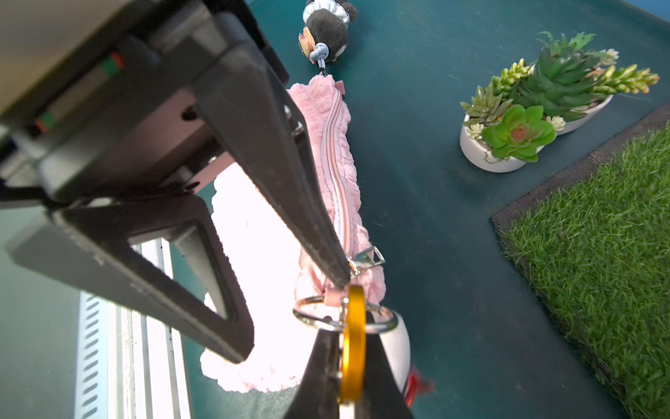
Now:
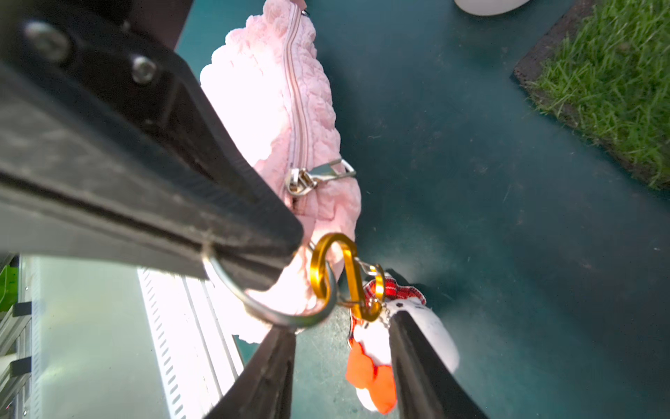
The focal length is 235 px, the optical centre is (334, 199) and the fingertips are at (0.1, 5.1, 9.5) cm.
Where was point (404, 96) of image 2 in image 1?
[409, 201]
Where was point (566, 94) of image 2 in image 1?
[523, 250]
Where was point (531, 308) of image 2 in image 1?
[476, 413]
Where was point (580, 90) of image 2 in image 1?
[532, 251]
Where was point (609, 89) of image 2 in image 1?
[549, 260]
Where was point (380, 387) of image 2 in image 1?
out of view
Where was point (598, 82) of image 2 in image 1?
[543, 251]
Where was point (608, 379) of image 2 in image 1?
out of view
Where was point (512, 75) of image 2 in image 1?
[490, 220]
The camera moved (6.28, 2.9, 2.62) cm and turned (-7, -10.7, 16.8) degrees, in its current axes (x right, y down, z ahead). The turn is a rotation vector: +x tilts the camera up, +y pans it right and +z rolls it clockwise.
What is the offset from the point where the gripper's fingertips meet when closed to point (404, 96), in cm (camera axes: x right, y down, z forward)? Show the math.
Match in image 1: (409, 201)
Lens distortion: small
Corrected for the turn = (409, 201) rotated by (7, 10.7, -16.8) degrees = (454, 141)
Disparity in x = 454 - 404 = 50 px
Pixels from centre = 454 - 334 = 120 px
Depth = (focal length · move right - pixels from centre · move ahead) / disparity = (235 · 6.28 - 120 · 2.62) / 50 = (1475.8 - 314.4) / 50 = 1161.4 / 50 = 23.2 cm
Right of the camera ≈ 6.9 cm
Down from the camera ≈ -9.4 cm
Offset = (right, down, depth) - fingertips = (6.9, -9.4, 23.2) - (0.1, 5.1, 9.5) = (6.8, -14.5, 13.7) cm
Between the fingers? no
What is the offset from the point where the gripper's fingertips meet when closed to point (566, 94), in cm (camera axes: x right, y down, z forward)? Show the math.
Match in image 1: (523, 250)
Lens distortion: small, but non-square pixels can throw off triangulation
Depth by eye ≈ 16.8 cm
Right of the camera ≈ 16.7 cm
Down from the camera ≈ -7.0 cm
Offset = (right, down, depth) - fingertips = (16.7, -7.0, 16.8) - (0.1, 5.1, 9.5) = (16.6, -12.1, 7.3) cm
Between the fingers? no
